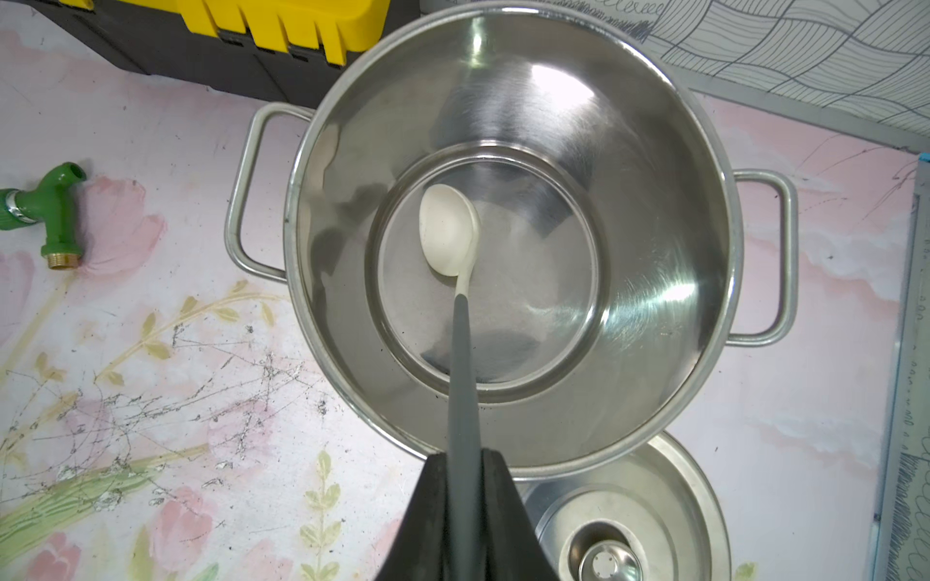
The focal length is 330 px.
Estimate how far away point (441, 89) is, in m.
0.250
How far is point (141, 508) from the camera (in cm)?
32.7
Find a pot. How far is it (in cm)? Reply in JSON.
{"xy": [515, 103], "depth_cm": 28.2}
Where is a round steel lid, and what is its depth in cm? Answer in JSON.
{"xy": [627, 521], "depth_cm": 31.5}
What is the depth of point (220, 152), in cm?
36.9
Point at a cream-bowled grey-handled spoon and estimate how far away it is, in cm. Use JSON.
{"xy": [450, 226], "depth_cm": 29.1}
